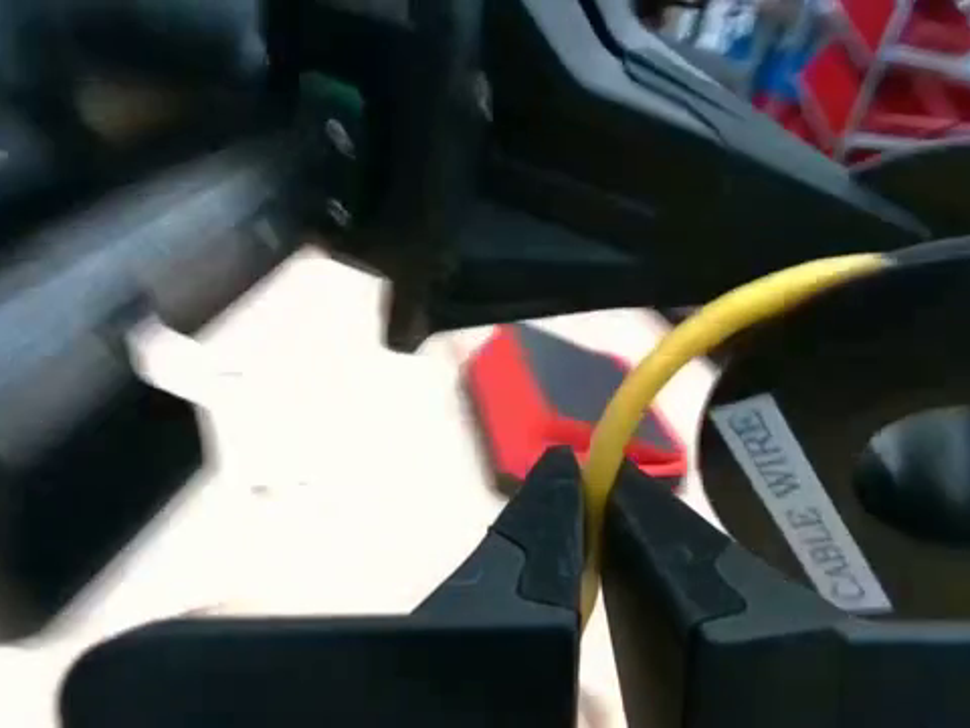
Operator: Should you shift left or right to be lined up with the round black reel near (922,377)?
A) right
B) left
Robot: A) right
